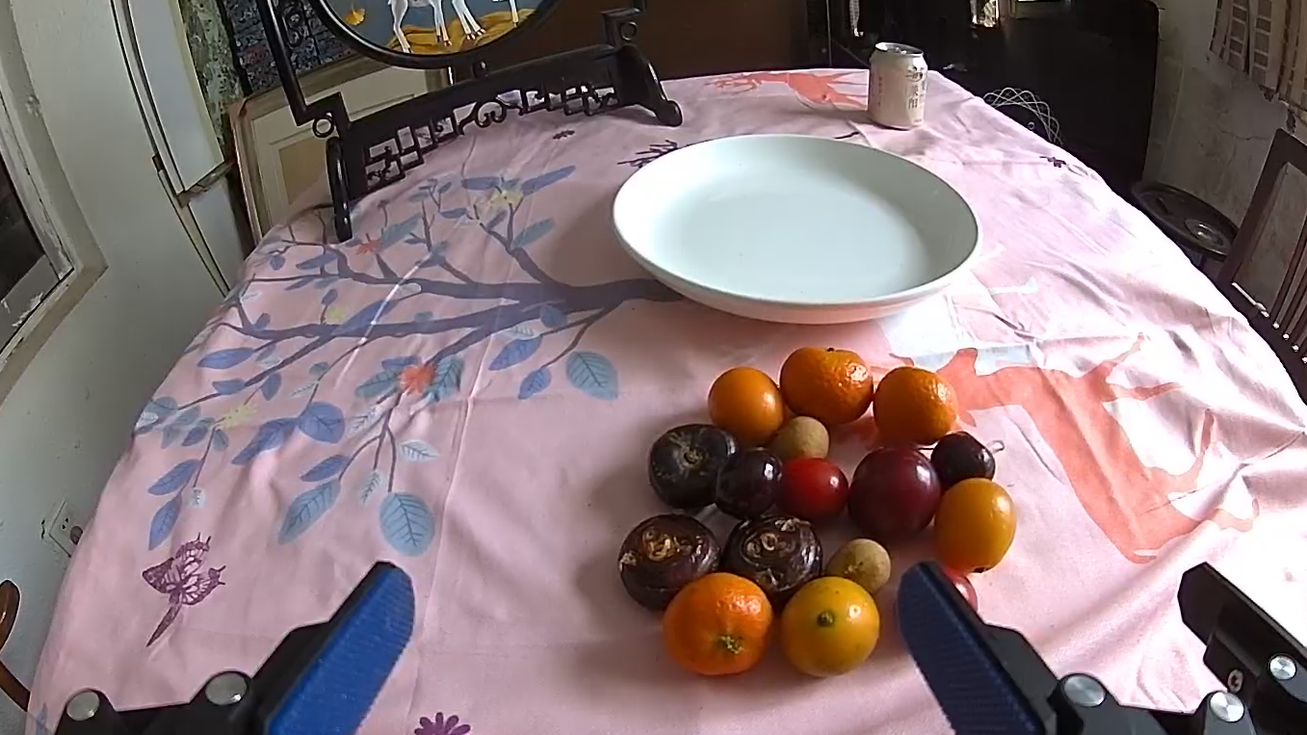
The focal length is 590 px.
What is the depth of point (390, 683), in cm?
20.6
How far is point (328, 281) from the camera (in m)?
0.460
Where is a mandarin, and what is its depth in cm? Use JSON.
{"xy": [718, 623], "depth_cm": 18.9}
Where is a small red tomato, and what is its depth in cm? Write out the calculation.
Position in the image: (814, 485)
Endpoints: (813, 458), (813, 521)
Apparent size = 521 − 458 = 63 px
True size ≈ 2.6 cm
Depth = focal length × true size / apparent size = 590 × 2.6 / 63 = 24.3 cm
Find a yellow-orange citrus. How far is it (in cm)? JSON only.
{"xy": [828, 625], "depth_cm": 18.0}
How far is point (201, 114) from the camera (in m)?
1.078
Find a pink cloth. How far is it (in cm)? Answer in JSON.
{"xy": [509, 459], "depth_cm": 29.0}
